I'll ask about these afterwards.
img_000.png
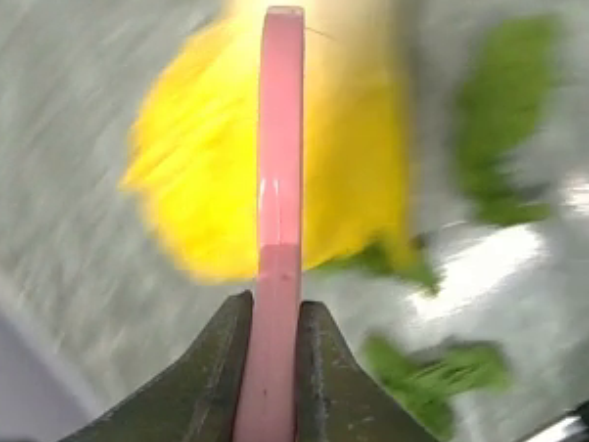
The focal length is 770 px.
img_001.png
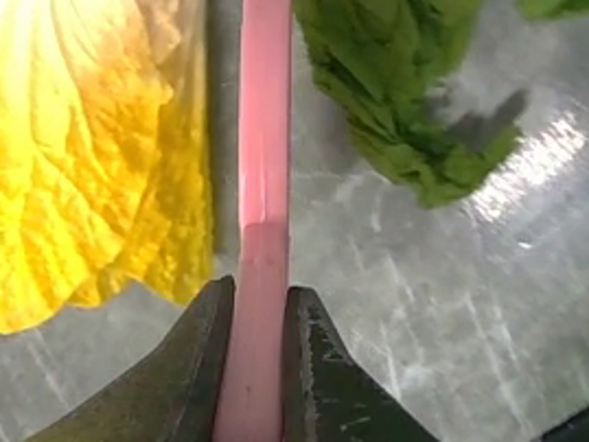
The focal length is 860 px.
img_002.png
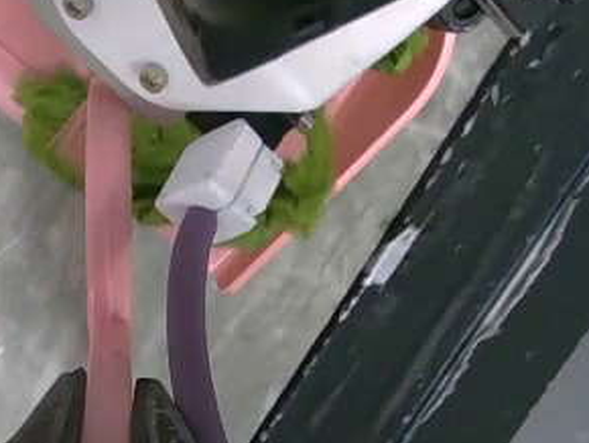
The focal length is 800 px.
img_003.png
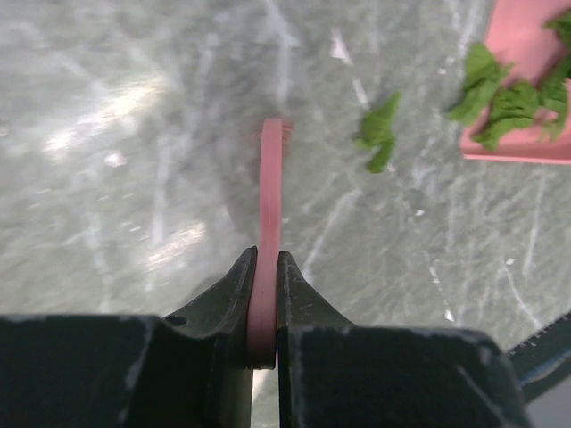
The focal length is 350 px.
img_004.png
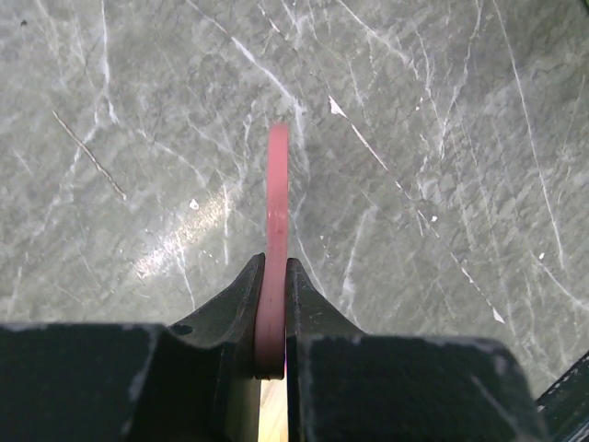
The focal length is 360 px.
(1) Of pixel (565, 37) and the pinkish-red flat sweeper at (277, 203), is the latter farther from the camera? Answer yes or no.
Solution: No.
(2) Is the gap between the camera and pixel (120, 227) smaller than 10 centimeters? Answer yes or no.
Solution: No.
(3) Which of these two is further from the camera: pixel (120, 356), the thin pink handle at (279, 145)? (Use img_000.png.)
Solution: Pixel (120, 356).
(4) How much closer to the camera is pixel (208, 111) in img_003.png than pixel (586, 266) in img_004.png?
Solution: 18.1 centimeters.
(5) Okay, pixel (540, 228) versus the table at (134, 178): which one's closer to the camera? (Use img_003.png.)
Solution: The table at (134, 178).
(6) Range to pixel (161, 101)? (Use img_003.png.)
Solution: 23.5 centimeters.
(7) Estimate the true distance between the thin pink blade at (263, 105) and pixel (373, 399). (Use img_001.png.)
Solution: 8.1 centimeters.
